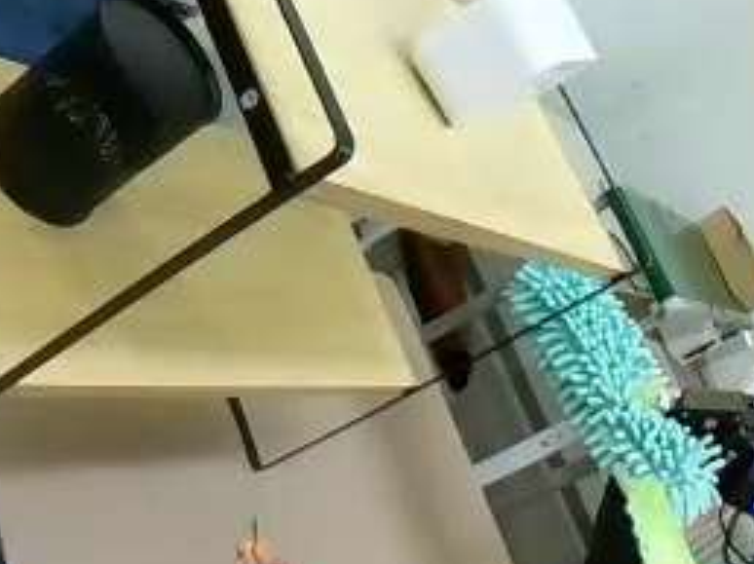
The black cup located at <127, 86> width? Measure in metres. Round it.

approx. 0.07 m

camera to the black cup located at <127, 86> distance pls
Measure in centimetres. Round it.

approx. 49 cm

